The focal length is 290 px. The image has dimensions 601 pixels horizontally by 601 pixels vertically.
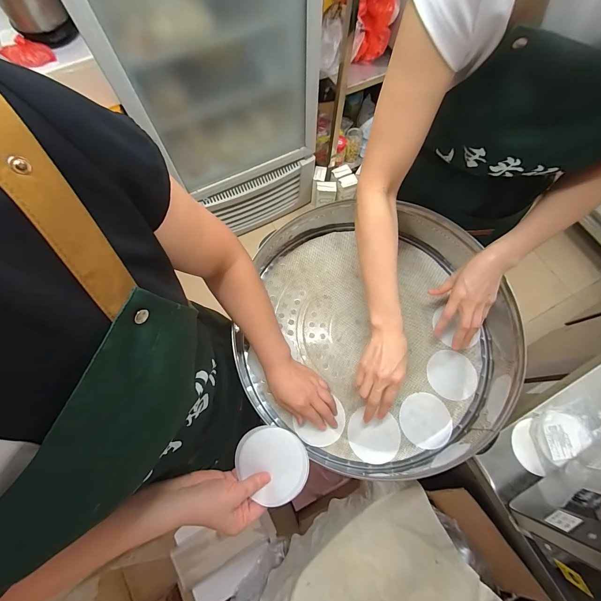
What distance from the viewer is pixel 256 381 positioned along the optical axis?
1.837 ft

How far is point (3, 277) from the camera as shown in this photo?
0.522ft

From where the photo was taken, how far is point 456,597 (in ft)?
1.940

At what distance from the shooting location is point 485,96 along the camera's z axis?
14.07 inches

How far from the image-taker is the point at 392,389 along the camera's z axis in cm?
47.5

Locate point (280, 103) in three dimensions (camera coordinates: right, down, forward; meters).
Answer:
(-0.085, -0.823, 1.216)

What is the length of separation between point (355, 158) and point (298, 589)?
1.783m

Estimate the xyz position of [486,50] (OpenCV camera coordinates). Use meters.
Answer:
(0.196, -0.263, 0.306)

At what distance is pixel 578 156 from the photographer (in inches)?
15.41

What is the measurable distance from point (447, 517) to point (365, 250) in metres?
0.673

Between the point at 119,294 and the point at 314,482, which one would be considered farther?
the point at 314,482

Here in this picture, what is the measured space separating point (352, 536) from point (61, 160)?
868 mm

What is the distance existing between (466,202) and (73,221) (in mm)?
599

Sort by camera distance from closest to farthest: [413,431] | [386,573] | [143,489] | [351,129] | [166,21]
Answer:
1. [143,489]
2. [413,431]
3. [386,573]
4. [166,21]
5. [351,129]

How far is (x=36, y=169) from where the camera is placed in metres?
0.170

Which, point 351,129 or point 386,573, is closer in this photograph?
point 386,573

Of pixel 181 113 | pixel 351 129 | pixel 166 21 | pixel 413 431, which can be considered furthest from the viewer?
pixel 351 129

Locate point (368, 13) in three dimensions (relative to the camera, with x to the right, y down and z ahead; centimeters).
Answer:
(25.3, -107.5, 108.8)

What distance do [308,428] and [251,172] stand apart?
116.7 cm

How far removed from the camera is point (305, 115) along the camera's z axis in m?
1.253

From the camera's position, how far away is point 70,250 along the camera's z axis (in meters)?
0.186

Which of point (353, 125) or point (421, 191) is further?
point (353, 125)

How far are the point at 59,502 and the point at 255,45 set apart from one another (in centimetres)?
136.4
